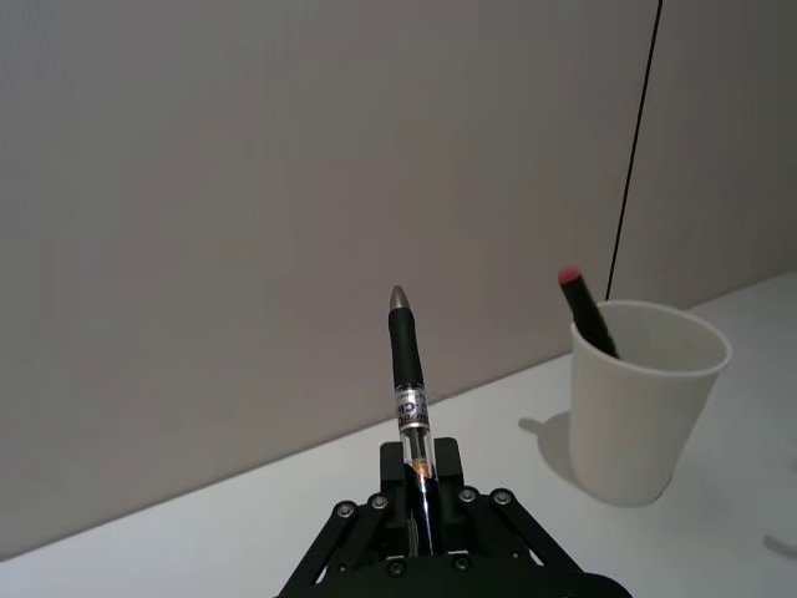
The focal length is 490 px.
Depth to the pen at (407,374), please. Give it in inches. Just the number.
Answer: 7.0
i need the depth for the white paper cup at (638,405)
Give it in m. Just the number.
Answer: 0.266
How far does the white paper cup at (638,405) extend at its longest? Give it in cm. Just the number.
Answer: 12.6
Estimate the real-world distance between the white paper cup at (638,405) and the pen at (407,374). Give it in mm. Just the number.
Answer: 158
